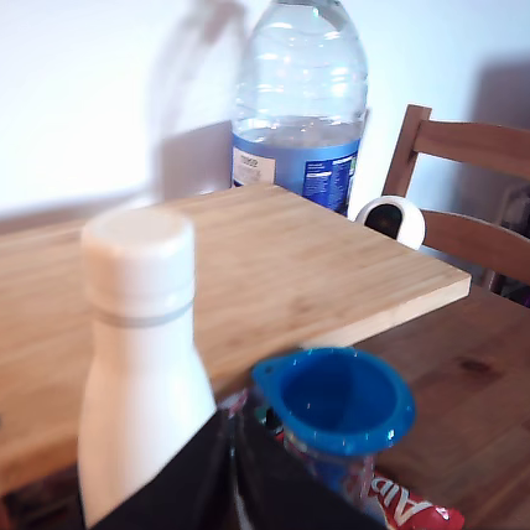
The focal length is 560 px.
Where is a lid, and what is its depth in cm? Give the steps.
Pixel: (136, 248)
Edges: (83, 262), (193, 262)
Size in the image = 193 - 83 = 110 px
Actual size: about 4.1 cm
Depth = focal length * actual size / size in the image = 560 * 4.1 / 110 = 20.9 cm
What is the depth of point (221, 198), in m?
0.601
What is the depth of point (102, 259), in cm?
19.3
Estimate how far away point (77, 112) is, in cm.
59.3
